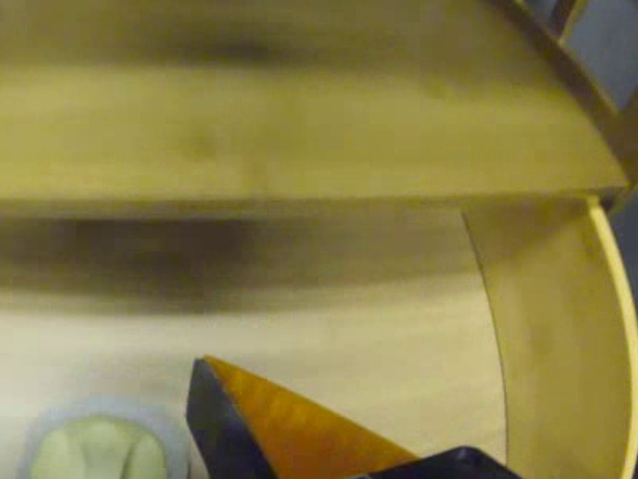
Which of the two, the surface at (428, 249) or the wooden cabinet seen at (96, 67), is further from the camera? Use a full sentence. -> Of the two, the surface at (428, 249) and the wooden cabinet seen at (96, 67), the farther is the surface at (428, 249).
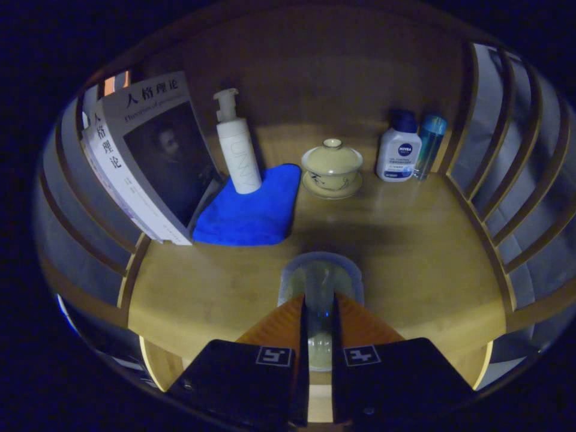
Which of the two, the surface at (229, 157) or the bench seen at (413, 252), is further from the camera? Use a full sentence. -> Of the two, the surface at (229, 157) and the bench seen at (413, 252), the farther is the surface at (229, 157).
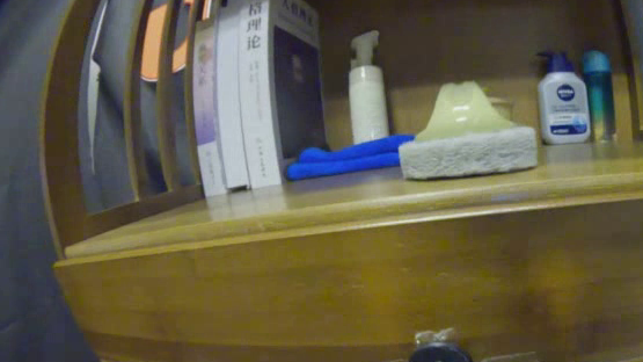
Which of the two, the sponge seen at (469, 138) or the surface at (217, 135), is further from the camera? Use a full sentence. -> Of the two, the sponge seen at (469, 138) and the surface at (217, 135), the farther is the surface at (217, 135).
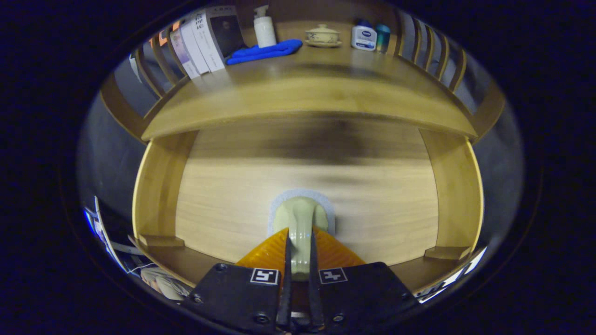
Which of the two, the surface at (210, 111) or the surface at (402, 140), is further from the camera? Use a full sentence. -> Of the two, the surface at (210, 111) and the surface at (402, 140), the farther is the surface at (402, 140).
